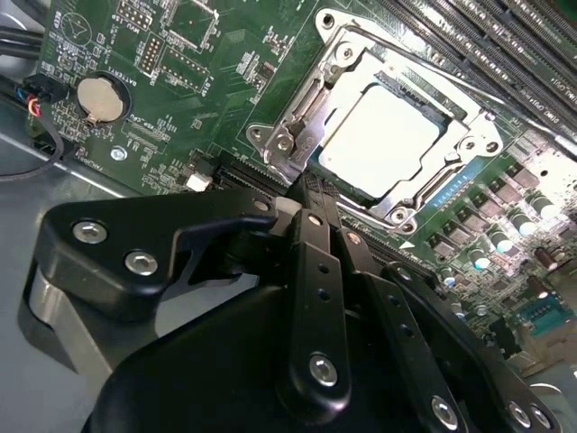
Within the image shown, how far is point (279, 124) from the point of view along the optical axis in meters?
0.159

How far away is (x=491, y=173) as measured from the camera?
172mm

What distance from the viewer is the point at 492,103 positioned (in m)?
0.153

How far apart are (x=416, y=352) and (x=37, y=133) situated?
0.612ft

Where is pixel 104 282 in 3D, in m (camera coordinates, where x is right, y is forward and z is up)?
(-0.033, 0.065, -0.012)

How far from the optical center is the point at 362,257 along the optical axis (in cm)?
11.6

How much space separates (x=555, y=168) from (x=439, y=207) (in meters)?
0.055

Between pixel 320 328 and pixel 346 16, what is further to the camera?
pixel 346 16

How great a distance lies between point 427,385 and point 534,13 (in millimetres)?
140

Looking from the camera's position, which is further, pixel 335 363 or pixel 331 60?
pixel 331 60

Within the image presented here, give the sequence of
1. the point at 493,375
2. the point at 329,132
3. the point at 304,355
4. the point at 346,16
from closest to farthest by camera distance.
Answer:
the point at 304,355 → the point at 493,375 → the point at 346,16 → the point at 329,132

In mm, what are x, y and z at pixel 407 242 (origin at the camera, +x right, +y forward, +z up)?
(66, 197, -15)

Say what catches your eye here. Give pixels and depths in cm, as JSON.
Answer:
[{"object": "cover", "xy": [312, 122], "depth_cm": 15.5}, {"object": "cpu", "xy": [380, 139], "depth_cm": 15.7}]

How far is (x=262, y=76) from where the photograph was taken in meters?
0.152

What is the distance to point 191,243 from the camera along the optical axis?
0.089 metres

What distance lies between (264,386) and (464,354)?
5.9 cm

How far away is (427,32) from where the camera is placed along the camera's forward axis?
0.138 metres

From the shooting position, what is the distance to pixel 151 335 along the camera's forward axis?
0.227 feet
